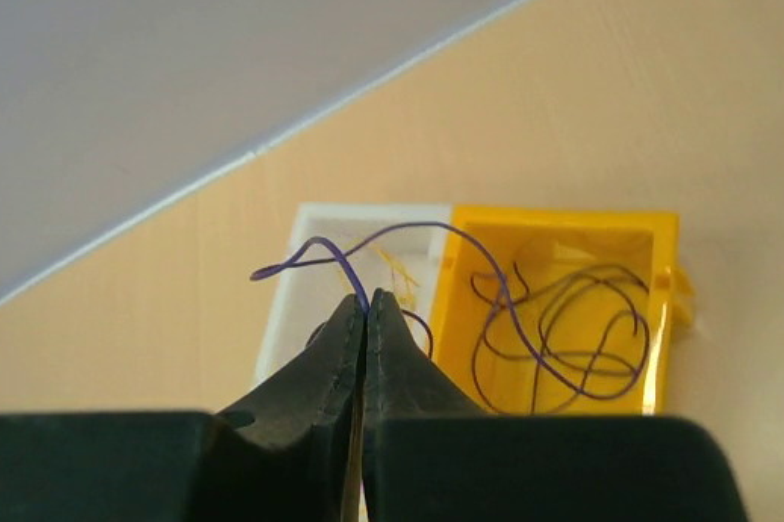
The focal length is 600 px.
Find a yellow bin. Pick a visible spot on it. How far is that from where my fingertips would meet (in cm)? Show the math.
Where the fingertips would meet: pixel (370, 307), depth ≈ 14.9 cm
Yellow bin: pixel (598, 285), depth ≈ 35.3 cm
Ahead = object depth - fingertip depth = 35.3 - 14.9 = 20.4 cm
Right of the fingertips ≈ 12.7 cm
Down from the fingertips ≈ 1.4 cm
Distance = sqrt(ahead^2 + right^2 + down^2) = sqrt(20.4^2 + 12.7^2 + 1.4^2) = 24.1 cm
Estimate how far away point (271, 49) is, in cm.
48.4
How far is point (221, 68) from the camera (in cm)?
49.5
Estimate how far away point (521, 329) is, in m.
0.367
